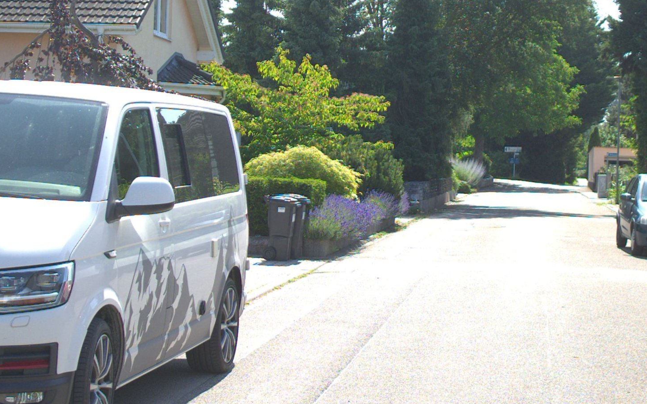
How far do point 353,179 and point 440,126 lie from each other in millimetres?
20902

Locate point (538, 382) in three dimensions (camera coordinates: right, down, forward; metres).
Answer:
(1.44, 1.20, 10.27)

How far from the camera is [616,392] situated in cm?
992

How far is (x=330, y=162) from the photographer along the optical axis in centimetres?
2794

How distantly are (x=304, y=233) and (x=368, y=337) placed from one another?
984 centimetres

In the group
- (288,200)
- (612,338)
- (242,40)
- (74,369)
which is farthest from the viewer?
(242,40)

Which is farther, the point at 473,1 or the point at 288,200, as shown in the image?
the point at 473,1

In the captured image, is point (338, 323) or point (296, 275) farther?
point (296, 275)

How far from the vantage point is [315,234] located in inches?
921

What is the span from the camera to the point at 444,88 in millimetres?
48076

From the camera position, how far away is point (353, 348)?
39.2ft

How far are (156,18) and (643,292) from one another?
55.5 ft

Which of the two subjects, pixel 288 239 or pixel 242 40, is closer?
pixel 288 239

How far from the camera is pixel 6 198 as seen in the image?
294 inches

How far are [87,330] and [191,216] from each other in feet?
6.58

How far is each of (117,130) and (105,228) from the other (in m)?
0.67

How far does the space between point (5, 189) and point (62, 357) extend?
1012 millimetres

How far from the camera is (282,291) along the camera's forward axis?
1721cm

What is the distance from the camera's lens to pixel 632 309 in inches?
623

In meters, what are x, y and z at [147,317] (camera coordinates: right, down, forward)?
(-0.97, 0.63, 8.36)

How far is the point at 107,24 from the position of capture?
3000 cm

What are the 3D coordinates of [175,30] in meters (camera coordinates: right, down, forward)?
(-3.41, -3.93, 35.13)

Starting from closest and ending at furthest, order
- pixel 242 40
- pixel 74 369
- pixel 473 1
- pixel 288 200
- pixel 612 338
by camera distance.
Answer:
pixel 74 369
pixel 612 338
pixel 288 200
pixel 242 40
pixel 473 1
